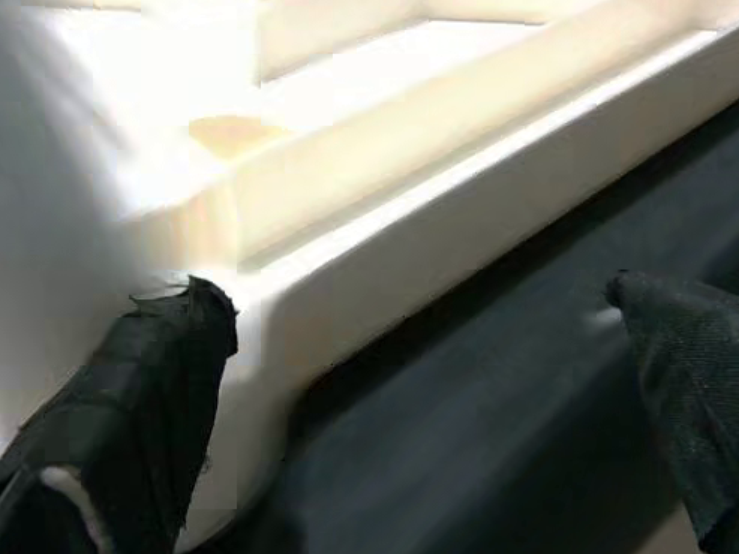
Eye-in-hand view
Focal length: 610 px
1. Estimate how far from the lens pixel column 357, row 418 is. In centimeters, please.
Approximately 15.2 cm.
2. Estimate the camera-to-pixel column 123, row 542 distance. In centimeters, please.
Roughly 6.7 cm from the viewpoint.
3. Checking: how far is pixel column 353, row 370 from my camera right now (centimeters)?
That's 15.9 cm.
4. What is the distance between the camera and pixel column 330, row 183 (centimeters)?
Roughly 15.0 cm.
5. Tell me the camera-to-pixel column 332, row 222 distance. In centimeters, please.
That's 15.4 cm.
